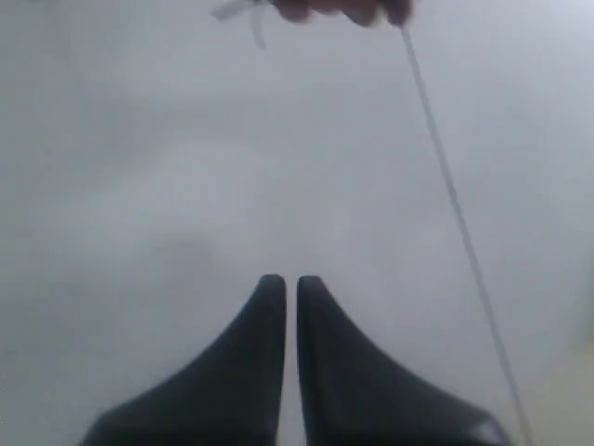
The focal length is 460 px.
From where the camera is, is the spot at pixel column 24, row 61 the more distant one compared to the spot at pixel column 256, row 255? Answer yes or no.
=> No
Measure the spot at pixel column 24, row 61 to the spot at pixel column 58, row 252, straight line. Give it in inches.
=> Approximately 7.4 in
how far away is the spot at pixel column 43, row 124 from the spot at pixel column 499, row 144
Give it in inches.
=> Approximately 24.6 in
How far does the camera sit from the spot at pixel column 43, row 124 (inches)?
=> Approximately 18.0 in
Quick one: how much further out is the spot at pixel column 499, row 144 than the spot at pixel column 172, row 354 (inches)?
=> Approximately 8.3 in
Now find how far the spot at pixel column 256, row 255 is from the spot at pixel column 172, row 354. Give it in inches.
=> Approximately 5.6 in
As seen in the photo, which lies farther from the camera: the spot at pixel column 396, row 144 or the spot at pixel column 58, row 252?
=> The spot at pixel column 396, row 144
